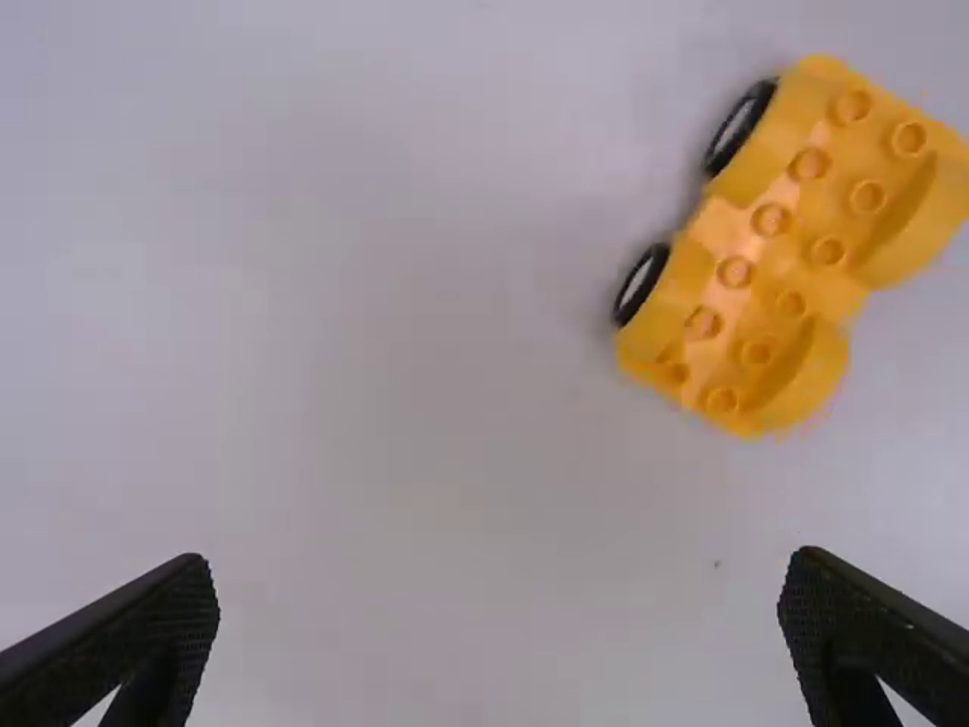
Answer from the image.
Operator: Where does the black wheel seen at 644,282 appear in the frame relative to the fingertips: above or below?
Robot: Above
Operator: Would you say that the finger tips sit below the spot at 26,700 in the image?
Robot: No
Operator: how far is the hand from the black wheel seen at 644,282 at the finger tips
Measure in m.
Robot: Approx. 0.095 meters
